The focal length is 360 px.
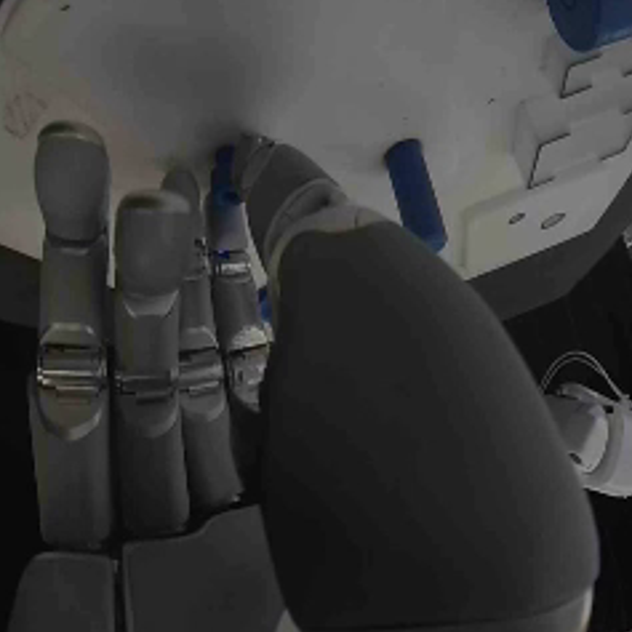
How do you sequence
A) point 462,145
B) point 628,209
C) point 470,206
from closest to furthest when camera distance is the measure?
point 462,145, point 470,206, point 628,209

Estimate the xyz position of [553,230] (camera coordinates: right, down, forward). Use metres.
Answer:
(0.220, -0.060, 0.285)

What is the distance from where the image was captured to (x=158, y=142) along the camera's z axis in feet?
0.351

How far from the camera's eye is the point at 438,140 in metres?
0.138

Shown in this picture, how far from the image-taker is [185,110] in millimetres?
99

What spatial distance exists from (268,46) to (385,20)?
34 millimetres

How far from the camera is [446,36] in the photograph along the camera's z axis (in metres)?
0.094

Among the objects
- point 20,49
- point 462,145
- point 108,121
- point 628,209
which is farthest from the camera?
point 628,209

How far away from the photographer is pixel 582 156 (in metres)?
0.156

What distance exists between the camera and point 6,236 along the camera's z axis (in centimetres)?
13.7

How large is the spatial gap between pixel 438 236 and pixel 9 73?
0.156m

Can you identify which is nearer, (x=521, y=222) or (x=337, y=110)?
(x=337, y=110)

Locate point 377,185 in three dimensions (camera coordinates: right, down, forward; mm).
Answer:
(29, -48, 159)

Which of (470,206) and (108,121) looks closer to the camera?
(108,121)

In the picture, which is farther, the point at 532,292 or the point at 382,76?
the point at 532,292

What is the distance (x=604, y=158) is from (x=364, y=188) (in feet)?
0.474

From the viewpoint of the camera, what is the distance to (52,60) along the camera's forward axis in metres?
0.068

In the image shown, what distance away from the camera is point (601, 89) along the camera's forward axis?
11.9 cm

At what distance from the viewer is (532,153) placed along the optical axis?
0.150 m

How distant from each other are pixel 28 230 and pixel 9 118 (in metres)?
0.065

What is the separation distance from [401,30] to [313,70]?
28mm

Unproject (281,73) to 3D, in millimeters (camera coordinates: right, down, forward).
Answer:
(-10, -57, 96)

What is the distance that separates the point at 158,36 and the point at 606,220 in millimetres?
446
